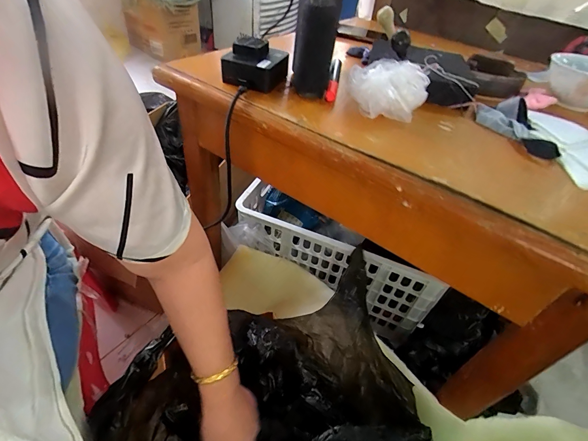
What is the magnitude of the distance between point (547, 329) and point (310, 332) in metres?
0.33

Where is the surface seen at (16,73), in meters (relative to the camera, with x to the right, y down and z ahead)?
(-0.131, -0.069, 0.149)

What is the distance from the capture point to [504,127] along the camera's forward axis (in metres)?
0.41

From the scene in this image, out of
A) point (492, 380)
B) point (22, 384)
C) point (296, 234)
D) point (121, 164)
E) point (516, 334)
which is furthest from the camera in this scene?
point (296, 234)

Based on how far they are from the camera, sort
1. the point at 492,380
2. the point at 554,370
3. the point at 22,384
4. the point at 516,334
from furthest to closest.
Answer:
1. the point at 554,370
2. the point at 492,380
3. the point at 516,334
4. the point at 22,384

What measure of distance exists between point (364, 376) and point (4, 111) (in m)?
0.59

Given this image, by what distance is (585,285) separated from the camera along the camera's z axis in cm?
26.7

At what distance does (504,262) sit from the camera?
0.31m

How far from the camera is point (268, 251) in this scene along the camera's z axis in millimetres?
744

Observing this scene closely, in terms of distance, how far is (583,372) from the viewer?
0.75m

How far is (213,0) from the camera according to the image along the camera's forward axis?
2056 millimetres

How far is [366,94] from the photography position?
388 millimetres

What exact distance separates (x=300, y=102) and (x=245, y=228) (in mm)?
360

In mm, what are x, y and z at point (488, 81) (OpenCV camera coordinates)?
(292, -210, 478)

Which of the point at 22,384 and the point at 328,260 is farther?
the point at 328,260

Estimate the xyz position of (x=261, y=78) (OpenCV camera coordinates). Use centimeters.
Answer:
(-4.2, -18.4, 41.2)

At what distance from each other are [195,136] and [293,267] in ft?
1.19

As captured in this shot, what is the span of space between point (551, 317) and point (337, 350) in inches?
12.73

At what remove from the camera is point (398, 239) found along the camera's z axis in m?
0.38

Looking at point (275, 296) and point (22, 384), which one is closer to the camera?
point (22, 384)

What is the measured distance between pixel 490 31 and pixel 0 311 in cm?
103.7

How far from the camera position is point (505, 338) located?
36.6 cm

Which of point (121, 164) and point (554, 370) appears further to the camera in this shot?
point (554, 370)
